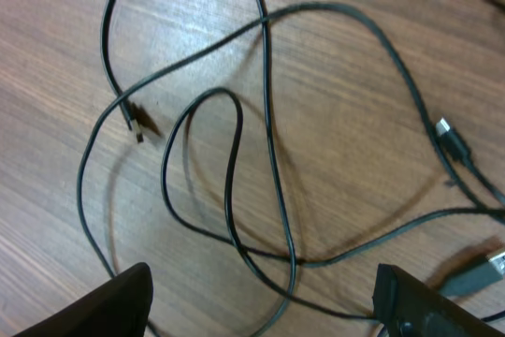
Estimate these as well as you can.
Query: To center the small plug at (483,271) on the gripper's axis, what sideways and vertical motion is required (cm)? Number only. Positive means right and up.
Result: [11.7, -4.8]
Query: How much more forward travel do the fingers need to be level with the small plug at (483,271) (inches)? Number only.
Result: 2.1
